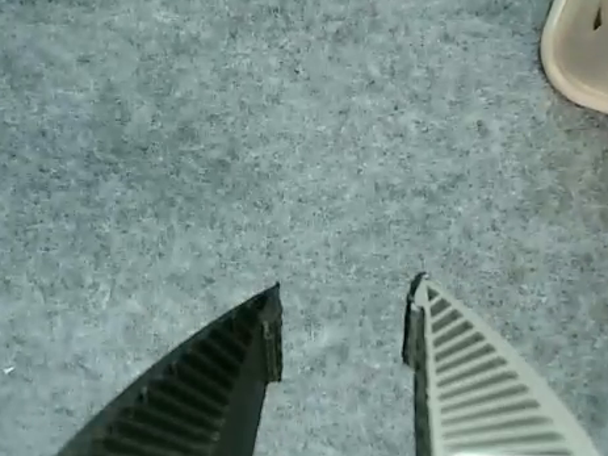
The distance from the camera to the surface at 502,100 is 18cm.
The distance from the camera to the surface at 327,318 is 19cm.
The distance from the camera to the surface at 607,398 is 18cm.
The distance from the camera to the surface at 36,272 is 19cm.
